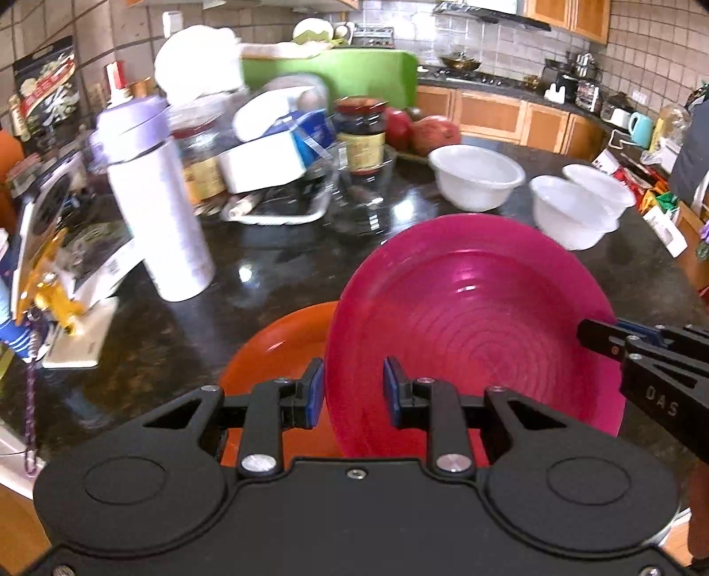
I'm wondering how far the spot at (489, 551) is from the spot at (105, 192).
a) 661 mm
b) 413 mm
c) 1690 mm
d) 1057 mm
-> a
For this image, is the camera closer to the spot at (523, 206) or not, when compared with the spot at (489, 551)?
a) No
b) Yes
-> a
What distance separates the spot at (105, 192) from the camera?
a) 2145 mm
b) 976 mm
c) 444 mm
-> c
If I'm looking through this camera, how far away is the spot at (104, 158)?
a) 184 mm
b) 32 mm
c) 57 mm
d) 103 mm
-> a
